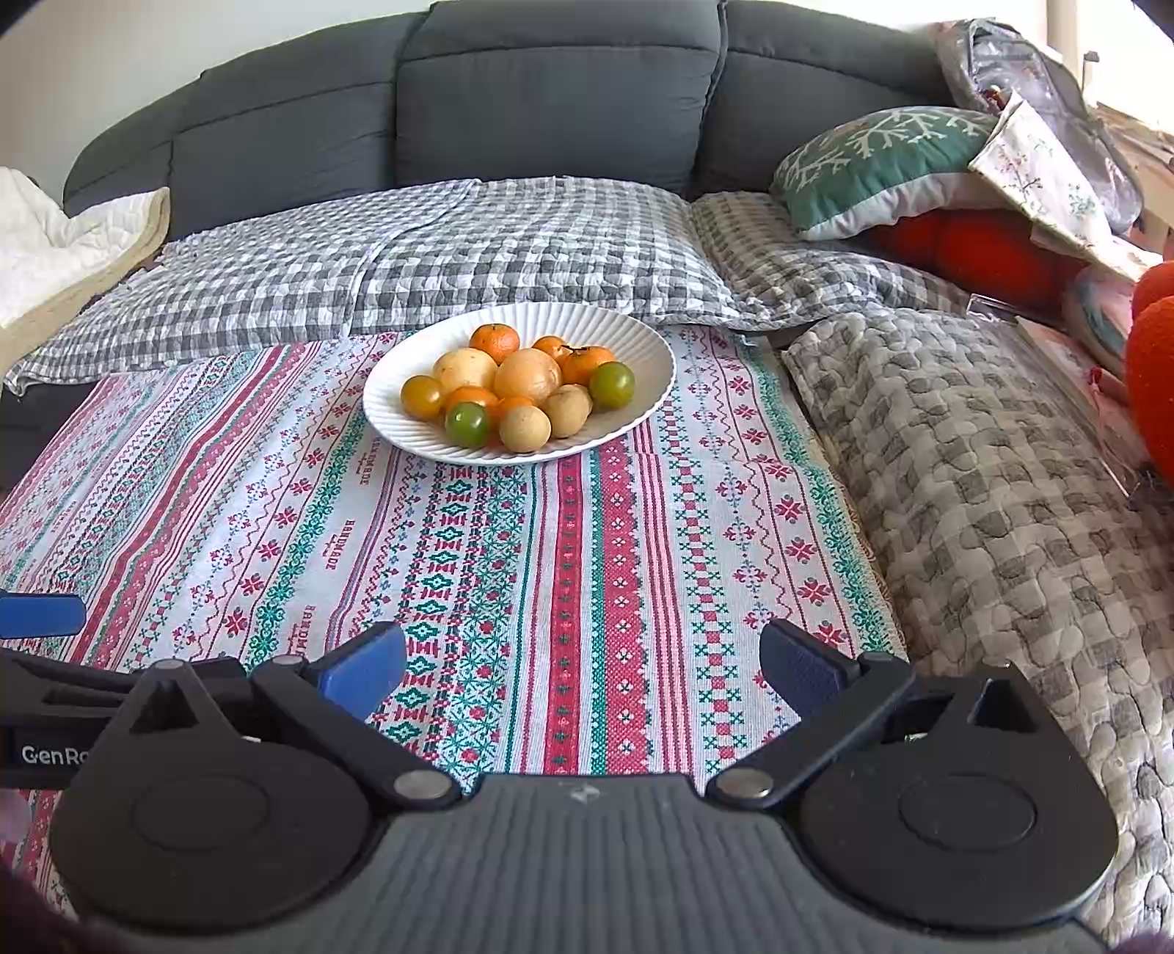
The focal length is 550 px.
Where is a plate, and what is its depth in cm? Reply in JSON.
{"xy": [633, 343], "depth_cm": 39.3}
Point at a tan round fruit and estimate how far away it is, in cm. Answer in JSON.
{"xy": [523, 428], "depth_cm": 28.8}
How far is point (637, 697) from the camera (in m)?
0.227
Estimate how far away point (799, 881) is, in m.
0.039
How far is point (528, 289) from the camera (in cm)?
46.7
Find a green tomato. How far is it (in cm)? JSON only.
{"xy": [613, 382], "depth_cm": 33.0}
